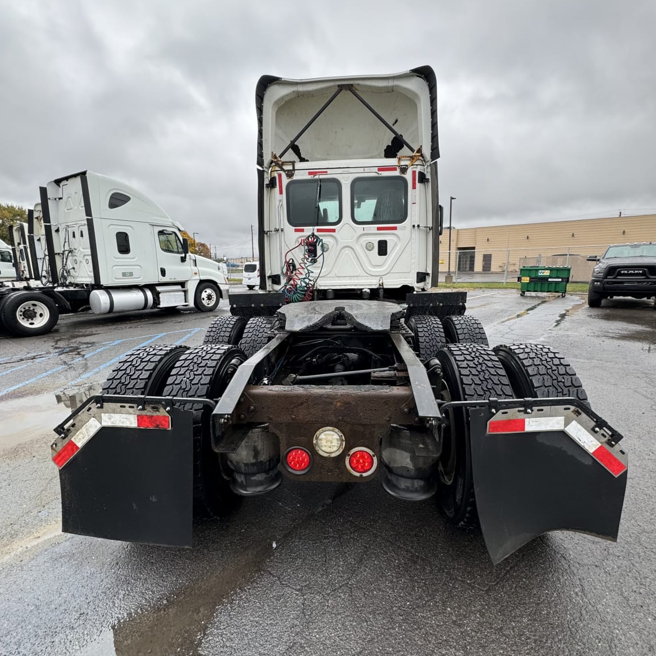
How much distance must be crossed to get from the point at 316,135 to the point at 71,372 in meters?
5.04

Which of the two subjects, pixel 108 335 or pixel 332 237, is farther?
pixel 108 335

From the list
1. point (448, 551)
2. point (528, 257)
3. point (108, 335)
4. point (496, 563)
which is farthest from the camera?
point (528, 257)

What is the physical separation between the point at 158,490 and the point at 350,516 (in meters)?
1.19

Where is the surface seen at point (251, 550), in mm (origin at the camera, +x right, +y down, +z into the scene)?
(-430, 1244, 2110)

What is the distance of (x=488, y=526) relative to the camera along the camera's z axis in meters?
1.64

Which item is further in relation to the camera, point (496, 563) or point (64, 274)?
point (64, 274)

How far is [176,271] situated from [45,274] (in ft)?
12.0

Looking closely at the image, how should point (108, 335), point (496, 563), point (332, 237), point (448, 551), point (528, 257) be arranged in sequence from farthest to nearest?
point (528, 257), point (108, 335), point (332, 237), point (448, 551), point (496, 563)

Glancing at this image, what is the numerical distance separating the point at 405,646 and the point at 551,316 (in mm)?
11140

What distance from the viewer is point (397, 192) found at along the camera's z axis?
4.57 metres

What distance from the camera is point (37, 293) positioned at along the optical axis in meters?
9.27

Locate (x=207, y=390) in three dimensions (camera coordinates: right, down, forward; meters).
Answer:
(-0.67, 0.35, 2.12)

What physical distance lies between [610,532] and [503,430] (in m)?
0.71

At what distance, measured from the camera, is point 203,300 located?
1364 centimetres

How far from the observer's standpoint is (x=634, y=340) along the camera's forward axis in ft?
23.8

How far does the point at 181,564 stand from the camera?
6.67 ft

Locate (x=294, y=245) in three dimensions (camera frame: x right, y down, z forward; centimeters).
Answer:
(-42, -105, 479)

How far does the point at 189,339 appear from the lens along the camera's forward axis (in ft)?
27.7

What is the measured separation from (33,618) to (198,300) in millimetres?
12356

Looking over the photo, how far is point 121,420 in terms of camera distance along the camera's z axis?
5.77 feet

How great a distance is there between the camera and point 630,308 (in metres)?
12.2

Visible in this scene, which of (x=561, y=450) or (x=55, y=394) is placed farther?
(x=55, y=394)
